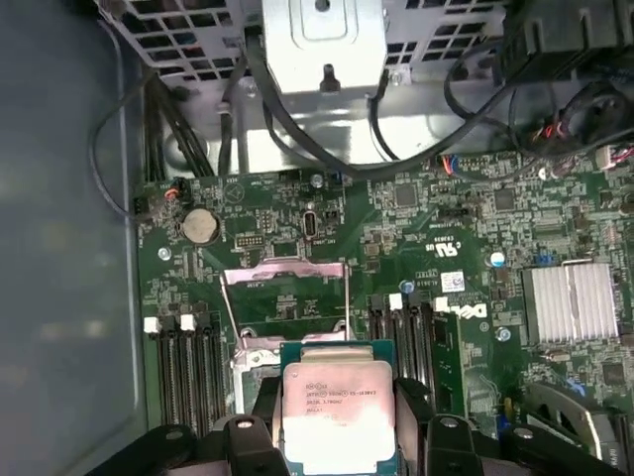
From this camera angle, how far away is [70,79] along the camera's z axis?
0.616 feet

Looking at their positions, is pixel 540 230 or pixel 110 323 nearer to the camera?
pixel 110 323

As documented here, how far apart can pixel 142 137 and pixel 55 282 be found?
0.122m

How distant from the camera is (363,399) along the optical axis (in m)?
0.144

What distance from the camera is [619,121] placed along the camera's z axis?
0.225 m

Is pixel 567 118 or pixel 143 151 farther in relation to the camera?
pixel 143 151

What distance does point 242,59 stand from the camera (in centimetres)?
22.4

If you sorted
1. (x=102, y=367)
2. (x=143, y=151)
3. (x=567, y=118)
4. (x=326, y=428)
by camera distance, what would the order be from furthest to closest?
(x=143, y=151) → (x=567, y=118) → (x=102, y=367) → (x=326, y=428)

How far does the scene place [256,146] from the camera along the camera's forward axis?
25.2cm

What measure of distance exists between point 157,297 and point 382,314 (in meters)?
0.133

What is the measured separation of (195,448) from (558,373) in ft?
0.697

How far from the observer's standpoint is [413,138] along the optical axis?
249mm

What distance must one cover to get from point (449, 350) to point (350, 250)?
3.02 inches

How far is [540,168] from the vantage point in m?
0.234

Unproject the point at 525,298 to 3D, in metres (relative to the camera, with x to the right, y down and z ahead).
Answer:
(0.122, 0.033, 0.226)

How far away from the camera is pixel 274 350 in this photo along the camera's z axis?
0.223 metres

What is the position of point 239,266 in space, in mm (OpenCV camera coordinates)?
(-45, 14, 234)

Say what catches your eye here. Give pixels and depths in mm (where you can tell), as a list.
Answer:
- CPU (337, 417): 143 mm
- finned heatsink (570, 302): 219 mm
- cover (285, 271)
